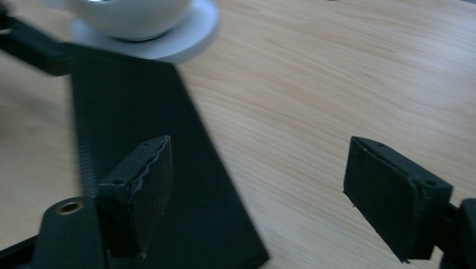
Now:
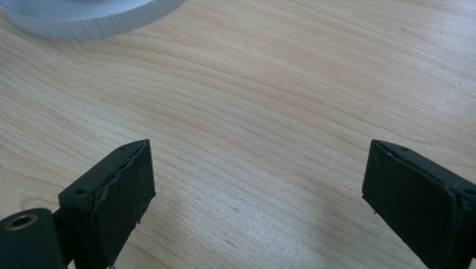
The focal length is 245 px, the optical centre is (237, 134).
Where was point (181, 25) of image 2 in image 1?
[207, 64]
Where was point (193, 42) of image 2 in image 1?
[216, 77]
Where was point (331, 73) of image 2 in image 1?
[312, 102]
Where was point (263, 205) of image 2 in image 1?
[265, 185]
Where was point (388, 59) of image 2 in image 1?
[351, 94]
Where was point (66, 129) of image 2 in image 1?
hidden
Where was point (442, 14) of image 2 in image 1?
[390, 62]
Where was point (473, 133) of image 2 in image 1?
[400, 145]
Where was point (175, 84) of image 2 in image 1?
[205, 107]
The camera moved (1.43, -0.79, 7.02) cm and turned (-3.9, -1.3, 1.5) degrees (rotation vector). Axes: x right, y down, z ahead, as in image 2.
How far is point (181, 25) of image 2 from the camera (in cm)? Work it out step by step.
Same point in image 1: (207, 64)
Lens distortion: small
Without the rotation = (207, 64) rotated by (3.9, 1.3, -1.5) degrees = (210, 47)
Disparity in x = 210 - 181 = 29 px
Pixels from centre = 210 - 237 = -27 px
Depth = (focal length × move right - pixels from centre × move ahead) / disparity = (245 × 1.43 - (-27) × 7.02) / 29 = (350.35 - (-189.54)) / 29 = 539.89 / 29 = 18.6 cm
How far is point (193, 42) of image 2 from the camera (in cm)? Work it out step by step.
Same point in image 1: (216, 77)
Lens distortion: small
Without the rotation = (216, 77) rotated by (3.9, 1.3, -1.5) degrees = (220, 60)
Disparity in x = 220 - 193 = 27 px
Pixels from centre = 220 - 237 = -17 px
Depth = (focal length × move right - pixels from centre × move ahead) / disparity = (245 × 1.43 - (-17) × 7.02) / 27 = (350.35 - (-119.34)) / 27 = 469.69 / 27 = 17.4 cm
